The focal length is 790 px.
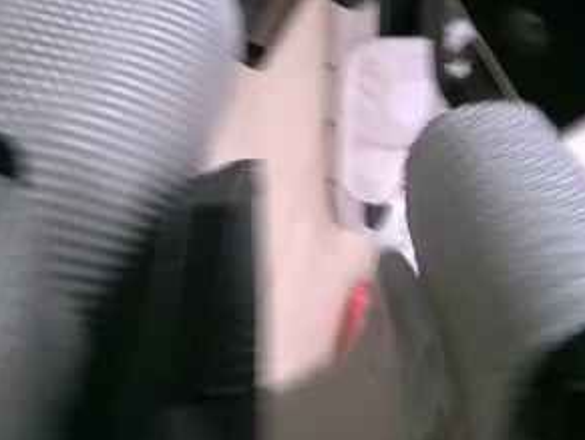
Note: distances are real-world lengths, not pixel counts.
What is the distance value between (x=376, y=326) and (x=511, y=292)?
0.019m

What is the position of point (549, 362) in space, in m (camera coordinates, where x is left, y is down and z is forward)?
(-0.021, 0.012, 0.067)

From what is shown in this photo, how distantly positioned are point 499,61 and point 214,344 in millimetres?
98

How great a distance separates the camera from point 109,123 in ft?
0.246

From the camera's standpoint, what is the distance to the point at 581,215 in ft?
0.239

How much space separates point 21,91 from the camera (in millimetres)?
70

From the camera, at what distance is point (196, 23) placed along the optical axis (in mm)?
88

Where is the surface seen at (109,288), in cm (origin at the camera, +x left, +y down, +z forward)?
(1.7, 0.6, 7.3)

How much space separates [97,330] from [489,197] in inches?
1.51

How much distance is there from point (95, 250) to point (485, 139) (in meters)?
0.040

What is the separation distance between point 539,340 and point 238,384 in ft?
0.084

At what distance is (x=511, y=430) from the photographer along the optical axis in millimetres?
71

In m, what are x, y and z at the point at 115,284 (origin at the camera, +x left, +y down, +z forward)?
(0.017, 0.006, 0.074)

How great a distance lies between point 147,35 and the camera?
82 millimetres

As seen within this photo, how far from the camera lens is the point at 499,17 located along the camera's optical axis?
0.140 m

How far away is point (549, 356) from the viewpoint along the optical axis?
2.63 inches

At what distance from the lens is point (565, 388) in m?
0.067
